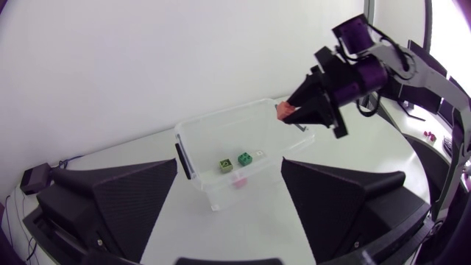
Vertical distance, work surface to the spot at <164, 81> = 19.5cm
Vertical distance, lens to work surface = 40.6cm
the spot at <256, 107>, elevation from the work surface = 16.2cm
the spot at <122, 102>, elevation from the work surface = 16.4cm
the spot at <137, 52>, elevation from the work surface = 32.2cm
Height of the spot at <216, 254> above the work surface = 0.0cm
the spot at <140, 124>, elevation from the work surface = 5.2cm
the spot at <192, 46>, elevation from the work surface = 30.1cm
